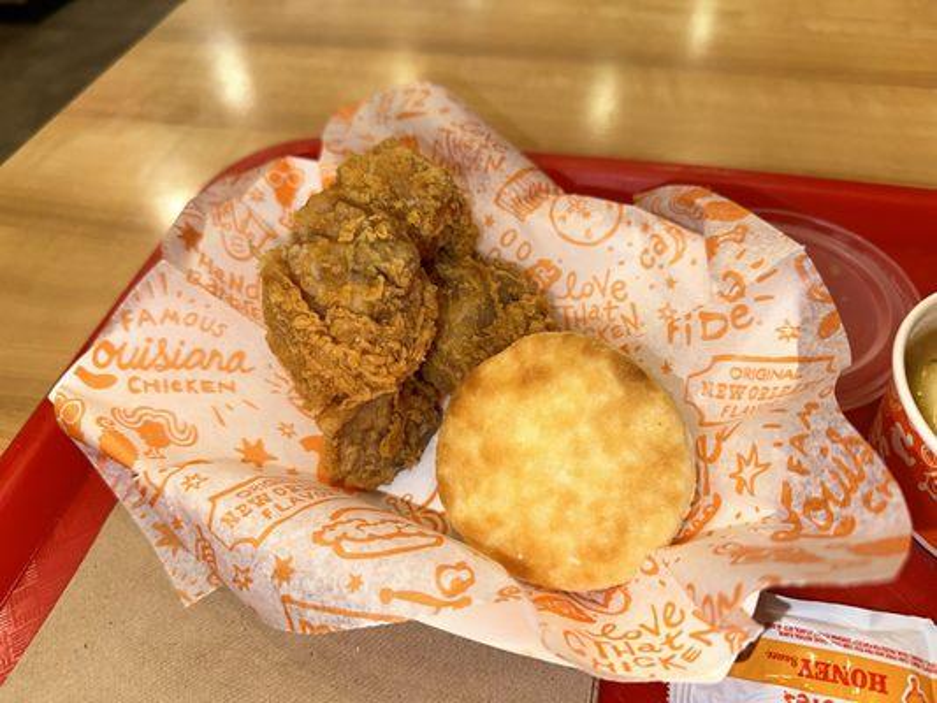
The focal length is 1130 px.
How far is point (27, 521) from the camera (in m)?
0.362
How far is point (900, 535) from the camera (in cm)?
28.9
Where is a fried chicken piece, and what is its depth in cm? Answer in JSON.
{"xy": [387, 310], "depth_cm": 34.0}
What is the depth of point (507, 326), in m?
0.375
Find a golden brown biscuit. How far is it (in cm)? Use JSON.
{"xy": [565, 463], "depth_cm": 33.3}
